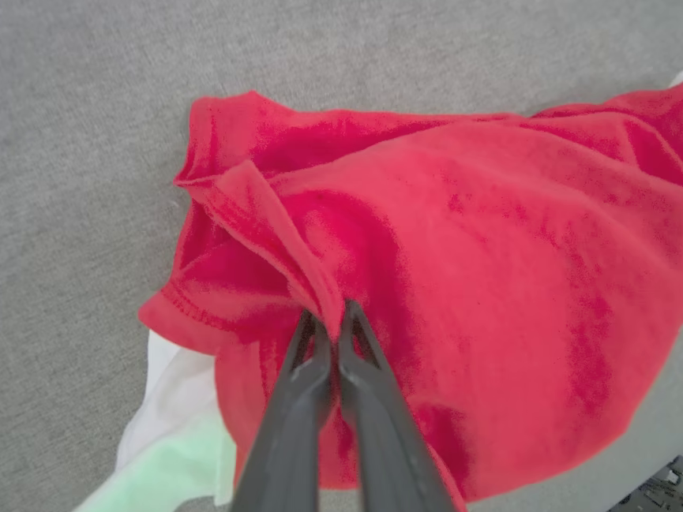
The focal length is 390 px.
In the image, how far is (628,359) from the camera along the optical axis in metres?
0.154

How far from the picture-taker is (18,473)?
16.1 centimetres

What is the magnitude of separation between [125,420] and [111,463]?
20 millimetres

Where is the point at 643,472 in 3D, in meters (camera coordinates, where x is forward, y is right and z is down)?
(0.260, 0.205, 0.148)

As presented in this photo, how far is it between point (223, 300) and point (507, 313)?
108mm

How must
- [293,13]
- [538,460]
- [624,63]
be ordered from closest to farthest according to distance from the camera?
1. [538,460]
2. [293,13]
3. [624,63]

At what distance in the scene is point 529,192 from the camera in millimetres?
155

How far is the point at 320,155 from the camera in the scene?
18.3cm

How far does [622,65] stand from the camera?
0.767ft

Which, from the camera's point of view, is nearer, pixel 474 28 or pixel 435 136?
pixel 435 136

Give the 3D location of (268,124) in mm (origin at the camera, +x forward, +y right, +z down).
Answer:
(175, -33, -60)

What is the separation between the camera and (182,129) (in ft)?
0.584

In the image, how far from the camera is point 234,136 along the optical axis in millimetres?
174

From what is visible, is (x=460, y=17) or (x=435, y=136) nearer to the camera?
(x=435, y=136)

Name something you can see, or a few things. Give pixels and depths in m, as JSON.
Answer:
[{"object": "garment", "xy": [503, 278], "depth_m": 0.151}]

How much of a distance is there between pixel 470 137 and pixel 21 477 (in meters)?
0.244

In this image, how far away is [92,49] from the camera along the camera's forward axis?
0.569ft

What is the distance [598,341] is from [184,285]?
167 millimetres
